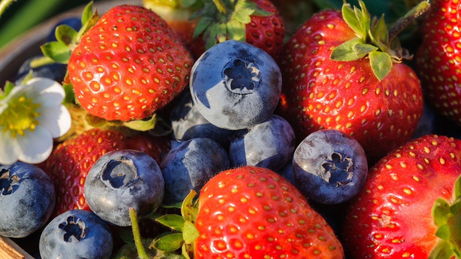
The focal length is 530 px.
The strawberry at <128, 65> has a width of 2.1 cm.
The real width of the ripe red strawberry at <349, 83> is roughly 2.9 cm.
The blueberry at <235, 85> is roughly 1.6 cm across.
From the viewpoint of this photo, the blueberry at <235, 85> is 9.1 cm away.
